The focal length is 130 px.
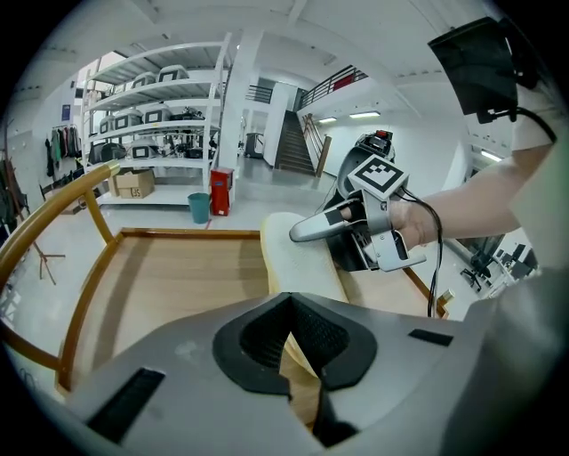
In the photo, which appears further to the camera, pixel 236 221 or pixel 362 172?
pixel 236 221

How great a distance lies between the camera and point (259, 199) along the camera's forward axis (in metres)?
2.095

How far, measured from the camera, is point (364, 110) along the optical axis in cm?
295.9

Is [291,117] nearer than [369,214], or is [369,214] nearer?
[369,214]

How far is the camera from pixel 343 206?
0.185 meters

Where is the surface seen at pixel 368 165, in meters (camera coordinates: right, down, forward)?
(0.116, -0.090, 0.167)

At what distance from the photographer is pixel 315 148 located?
406.2cm

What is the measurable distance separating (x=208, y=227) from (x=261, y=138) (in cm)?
492.1

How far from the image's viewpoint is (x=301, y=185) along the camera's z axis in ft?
8.029

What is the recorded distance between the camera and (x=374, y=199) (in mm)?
151

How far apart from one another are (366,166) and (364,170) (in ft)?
0.033

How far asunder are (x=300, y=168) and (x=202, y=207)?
10.862 ft

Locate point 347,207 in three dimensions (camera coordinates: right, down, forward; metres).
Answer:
(0.085, -0.030, 0.184)

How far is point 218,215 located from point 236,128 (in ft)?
3.651

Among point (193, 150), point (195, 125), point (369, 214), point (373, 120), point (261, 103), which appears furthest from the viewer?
point (261, 103)

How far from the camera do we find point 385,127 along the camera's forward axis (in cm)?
270.8

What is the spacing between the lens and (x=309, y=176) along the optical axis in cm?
349.4
